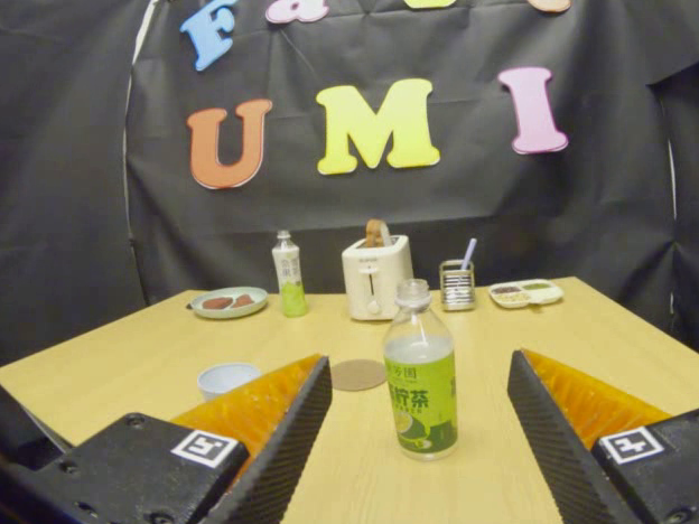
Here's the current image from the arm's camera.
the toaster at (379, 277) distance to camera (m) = 0.70
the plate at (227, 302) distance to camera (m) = 0.86
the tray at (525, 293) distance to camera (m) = 0.71
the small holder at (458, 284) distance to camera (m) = 0.73
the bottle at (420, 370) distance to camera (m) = 0.27
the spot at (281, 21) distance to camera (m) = 0.92
